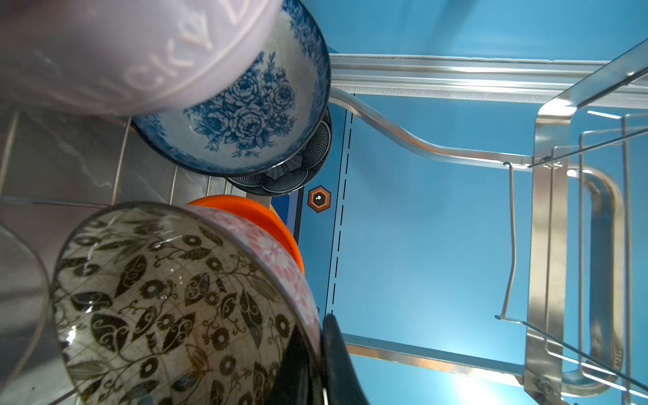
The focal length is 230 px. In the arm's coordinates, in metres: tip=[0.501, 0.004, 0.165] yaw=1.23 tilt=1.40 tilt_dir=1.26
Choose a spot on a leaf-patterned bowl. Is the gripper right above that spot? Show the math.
Leaf-patterned bowl: pixel (183, 301)
Going straight down, the gripper lands at: (133, 295)
Gap right in the picture ≈ 0.009 m
Gap up in the picture ≈ -0.010 m
Picture right, in the arm's axes = (cos(yaw), sin(yaw)) = (cos(1.23), sin(1.23)) = (0.334, 0.942)
Picture up, in the arm's axes = (-sin(yaw), cos(yaw)) = (-0.942, 0.334)
Move = gap right × picture right + gap up × picture up = 0.009 × (0.334, 0.942) + (-0.010) × (-0.942, 0.334) = (0.012, 0.005) m
New position = tip + move = (0.501, 0.004) + (0.012, 0.005) = (0.513, 0.009) m
Length of the move = √(0.012² + 0.005²) = 0.013 m
Lined up (within 0.02 m)? 0.013 < 0.02, so yes
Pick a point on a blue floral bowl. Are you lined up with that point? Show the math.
Blue floral bowl: pixel (235, 135)
Going straight down, the gripper lands at: (133, 295)
Gap right in the picture ≈ 0.097 m
Gap up in the picture ≈ 0.053 m
Picture right, in the arm's axes = (cos(yaw), sin(yaw)) = (cos(1.23), sin(1.23)) = (0.334, 0.942)
Picture up, in the arm's axes = (-sin(yaw), cos(yaw)) = (-0.942, 0.334)
Move = gap right × picture right + gap up × picture up = 0.097 × (0.334, 0.942) + 0.053 × (-0.942, 0.334) = (-0.018, 0.109) m
New position = tip + move = (0.501, 0.004) + (-0.018, 0.109) = (0.483, 0.113) m
Length of the move = √((-0.018)² + 0.109²) = 0.110 m
Lined up (within 0.02 m)? 0.110 ≥ 0.02, so no
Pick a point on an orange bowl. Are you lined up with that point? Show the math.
Orange bowl: pixel (239, 206)
Going straight down, the gripper lands at: (133, 295)
Gap right in the picture ≈ 0.063 m
Gap up in the picture ≈ 0.016 m
Picture right, in the arm's axes = (cos(yaw), sin(yaw)) = (cos(1.23), sin(1.23)) = (0.334, 0.942)
Picture up, in the arm's axes = (-sin(yaw), cos(yaw)) = (-0.942, 0.334)
Move = gap right × picture right + gap up × picture up = 0.063 × (0.334, 0.942) + 0.016 × (-0.942, 0.334) = (0.006, 0.065) m
New position = tip + move = (0.501, 0.004) + (0.006, 0.065) = (0.507, 0.069) m
Length of the move = √(0.006² + 0.065²) = 0.065 m
Lined up (within 0.02 m)? 0.065 ≥ 0.02, so no
